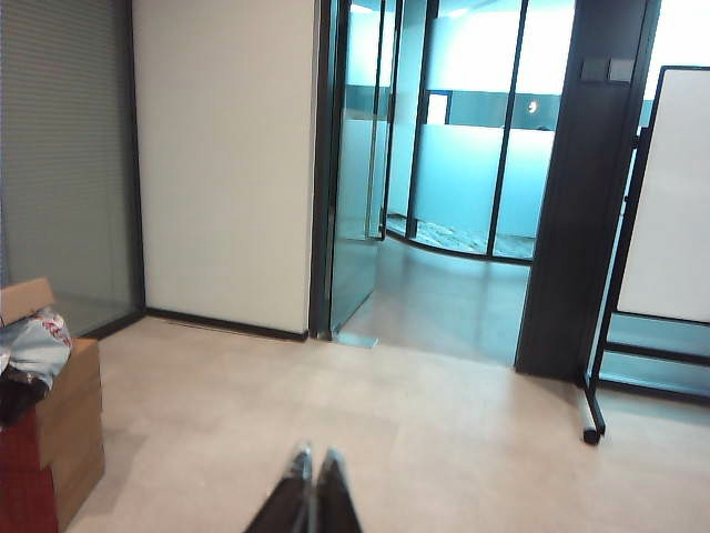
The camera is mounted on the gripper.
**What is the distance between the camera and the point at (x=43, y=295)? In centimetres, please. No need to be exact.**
approx. 132 centimetres

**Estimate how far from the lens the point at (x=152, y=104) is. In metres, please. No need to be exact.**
approx. 2.55 metres

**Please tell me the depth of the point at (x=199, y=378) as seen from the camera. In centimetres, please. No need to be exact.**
approx. 225 centimetres

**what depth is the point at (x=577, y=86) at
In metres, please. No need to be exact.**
approx. 2.09 metres

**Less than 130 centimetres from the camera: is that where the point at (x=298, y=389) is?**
nope

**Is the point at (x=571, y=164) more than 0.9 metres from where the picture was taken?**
yep

